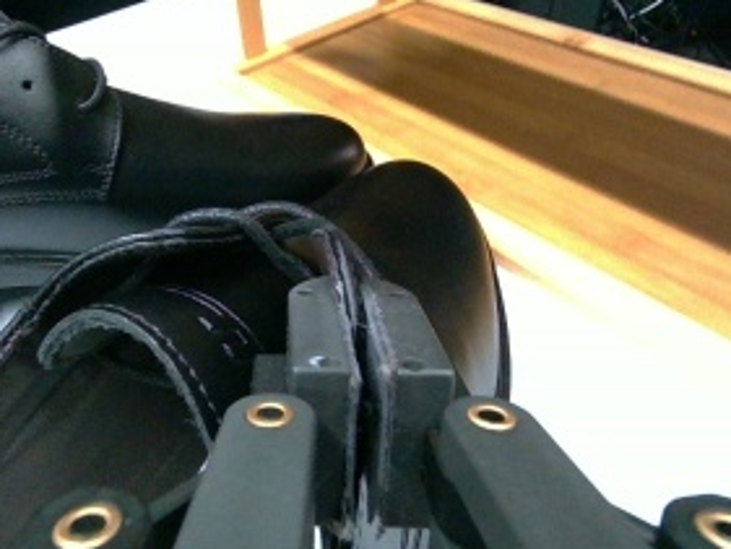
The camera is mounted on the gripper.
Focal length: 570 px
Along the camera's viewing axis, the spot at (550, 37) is 43.6 cm out.
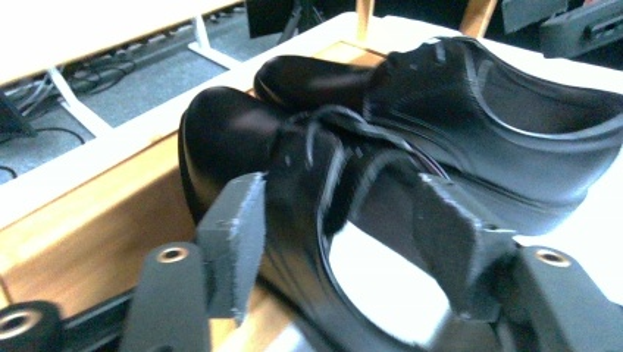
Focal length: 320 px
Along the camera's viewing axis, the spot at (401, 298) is 20.6 cm out.
